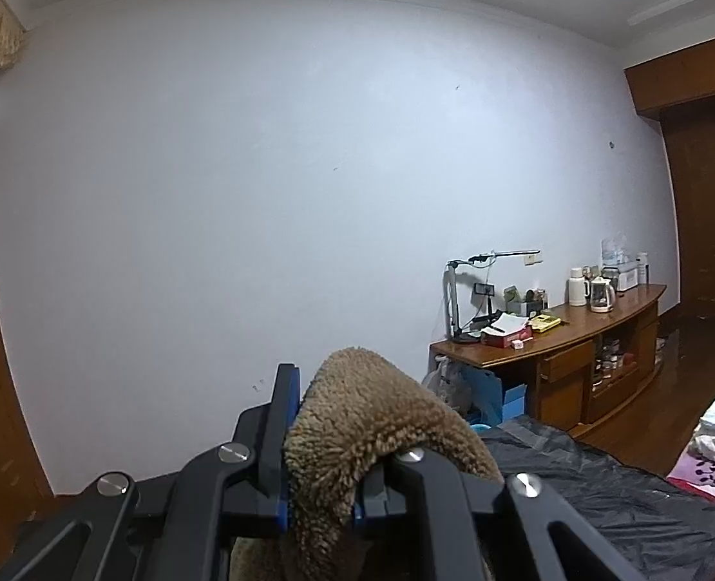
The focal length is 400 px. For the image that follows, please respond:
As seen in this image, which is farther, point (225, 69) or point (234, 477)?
point (225, 69)

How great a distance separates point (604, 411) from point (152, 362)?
88.48 inches

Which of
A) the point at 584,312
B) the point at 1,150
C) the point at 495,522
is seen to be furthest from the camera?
the point at 584,312

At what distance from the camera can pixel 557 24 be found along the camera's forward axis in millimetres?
2302

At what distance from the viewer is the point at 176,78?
4.944ft

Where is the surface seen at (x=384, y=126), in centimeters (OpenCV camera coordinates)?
(14.4, -81.0, 184.7)

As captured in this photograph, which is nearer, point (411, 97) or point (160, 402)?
point (160, 402)

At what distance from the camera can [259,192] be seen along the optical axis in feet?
5.471

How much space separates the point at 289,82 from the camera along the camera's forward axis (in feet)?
5.517

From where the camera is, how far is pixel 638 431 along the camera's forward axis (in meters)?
1.639

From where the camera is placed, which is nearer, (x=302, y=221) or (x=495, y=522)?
(x=495, y=522)

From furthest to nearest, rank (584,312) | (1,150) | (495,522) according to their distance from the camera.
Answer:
(584,312) → (1,150) → (495,522)

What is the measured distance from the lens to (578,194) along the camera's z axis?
2.329 metres

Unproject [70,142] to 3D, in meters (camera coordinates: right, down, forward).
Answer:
(-1.300, -0.669, 1.362)

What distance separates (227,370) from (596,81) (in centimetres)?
332.2

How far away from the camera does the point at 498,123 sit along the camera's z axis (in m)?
2.081

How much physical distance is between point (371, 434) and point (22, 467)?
1.987 meters

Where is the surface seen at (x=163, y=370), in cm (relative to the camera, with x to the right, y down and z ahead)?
(-83.8, 35.9, 156.1)

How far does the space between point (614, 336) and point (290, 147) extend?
6.850 feet

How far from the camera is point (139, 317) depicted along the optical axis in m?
1.517

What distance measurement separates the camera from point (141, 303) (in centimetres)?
151.9

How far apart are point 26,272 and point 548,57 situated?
3423mm

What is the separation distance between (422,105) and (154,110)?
135.2cm
